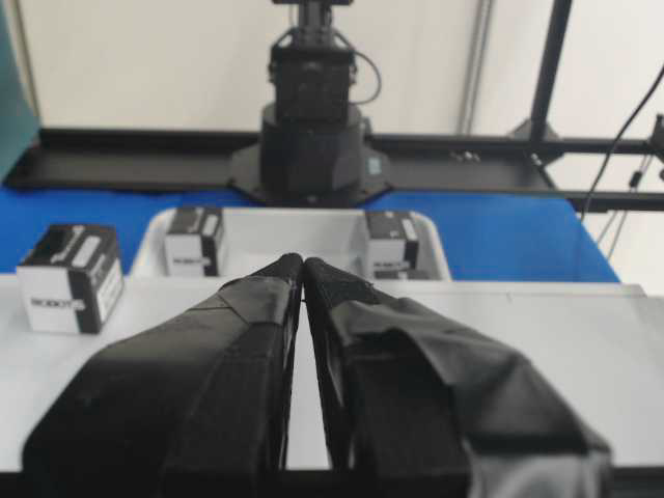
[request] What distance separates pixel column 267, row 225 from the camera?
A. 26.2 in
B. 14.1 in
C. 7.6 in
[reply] A. 26.2 in
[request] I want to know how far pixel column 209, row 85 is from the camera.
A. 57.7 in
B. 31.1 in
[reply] A. 57.7 in
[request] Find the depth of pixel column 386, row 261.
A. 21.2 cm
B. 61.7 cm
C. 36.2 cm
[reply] B. 61.7 cm
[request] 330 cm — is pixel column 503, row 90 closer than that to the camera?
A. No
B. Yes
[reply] B. Yes
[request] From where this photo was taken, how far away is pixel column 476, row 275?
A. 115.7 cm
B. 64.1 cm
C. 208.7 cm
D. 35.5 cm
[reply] B. 64.1 cm
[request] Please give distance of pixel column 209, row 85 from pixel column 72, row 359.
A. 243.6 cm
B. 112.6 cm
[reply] B. 112.6 cm
